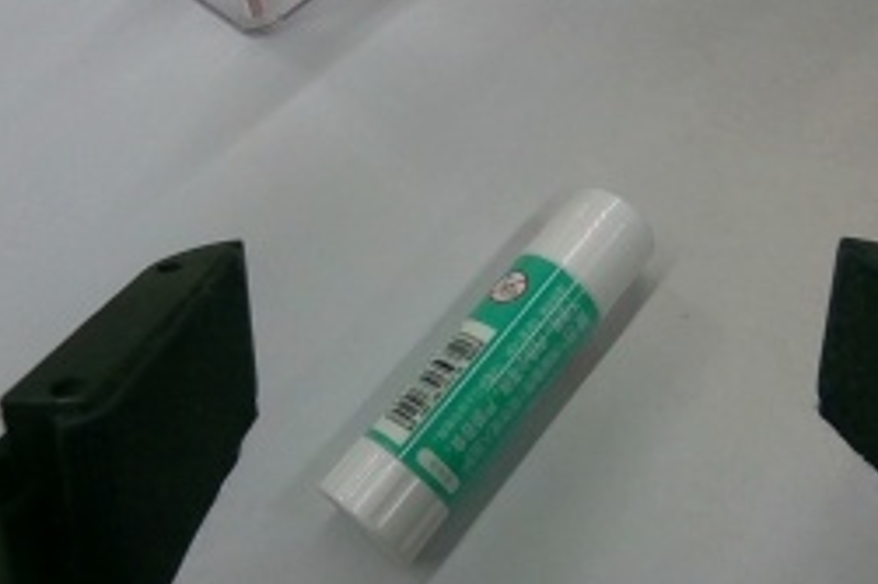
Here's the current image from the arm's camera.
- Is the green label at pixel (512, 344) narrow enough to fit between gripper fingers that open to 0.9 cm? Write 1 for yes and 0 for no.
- 0
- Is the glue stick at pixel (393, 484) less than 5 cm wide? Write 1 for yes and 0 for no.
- 1
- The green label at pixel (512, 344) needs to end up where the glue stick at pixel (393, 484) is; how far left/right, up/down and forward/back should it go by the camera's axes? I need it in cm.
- Left by 2.5 cm, down by 2.6 cm and back by 1.5 cm
